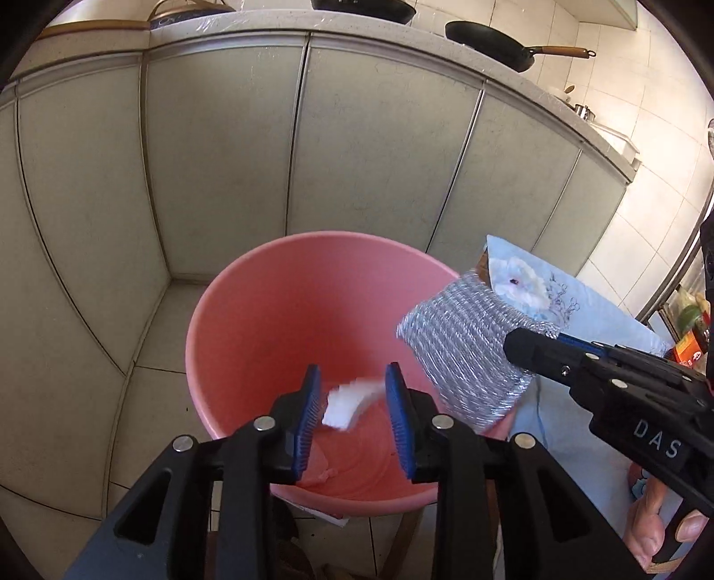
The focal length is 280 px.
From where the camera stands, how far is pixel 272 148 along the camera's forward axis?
0.51 meters

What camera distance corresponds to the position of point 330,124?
19.31 inches

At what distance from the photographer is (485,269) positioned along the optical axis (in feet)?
0.94

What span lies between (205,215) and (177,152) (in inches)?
7.31

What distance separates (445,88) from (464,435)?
0.64 metres

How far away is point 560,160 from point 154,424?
1269 millimetres

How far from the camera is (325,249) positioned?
0.24 m

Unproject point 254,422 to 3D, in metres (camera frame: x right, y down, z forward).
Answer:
(-0.032, 0.038, 0.078)

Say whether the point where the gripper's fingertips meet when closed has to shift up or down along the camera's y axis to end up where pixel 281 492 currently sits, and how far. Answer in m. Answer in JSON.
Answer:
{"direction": "down", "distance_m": 0.046}

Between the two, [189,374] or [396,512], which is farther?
[189,374]

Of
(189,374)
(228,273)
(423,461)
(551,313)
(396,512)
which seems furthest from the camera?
(551,313)

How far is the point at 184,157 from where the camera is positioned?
0.48m

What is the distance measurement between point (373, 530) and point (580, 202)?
1.10 meters

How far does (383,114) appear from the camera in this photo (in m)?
0.48

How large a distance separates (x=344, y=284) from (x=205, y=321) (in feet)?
0.47

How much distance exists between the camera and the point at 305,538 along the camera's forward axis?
390 mm

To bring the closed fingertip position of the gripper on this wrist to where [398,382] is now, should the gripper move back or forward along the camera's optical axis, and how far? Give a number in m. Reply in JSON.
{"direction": "back", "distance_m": 0.027}

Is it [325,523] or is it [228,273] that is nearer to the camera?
[228,273]

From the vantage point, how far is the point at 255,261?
204 mm

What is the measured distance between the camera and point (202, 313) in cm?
15.5

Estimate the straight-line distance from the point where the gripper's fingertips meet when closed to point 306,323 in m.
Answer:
0.16

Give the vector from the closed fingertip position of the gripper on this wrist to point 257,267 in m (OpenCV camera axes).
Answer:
(-0.077, -0.064, 0.078)

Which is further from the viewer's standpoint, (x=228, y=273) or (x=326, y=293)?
(x=326, y=293)

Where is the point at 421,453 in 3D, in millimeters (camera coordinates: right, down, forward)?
(19, 43, 70)

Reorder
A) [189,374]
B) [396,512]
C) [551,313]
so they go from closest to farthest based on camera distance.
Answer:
1. [396,512]
2. [189,374]
3. [551,313]

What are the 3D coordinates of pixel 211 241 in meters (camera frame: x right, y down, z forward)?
(-0.390, -0.168, 0.664)

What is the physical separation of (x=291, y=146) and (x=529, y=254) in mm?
508
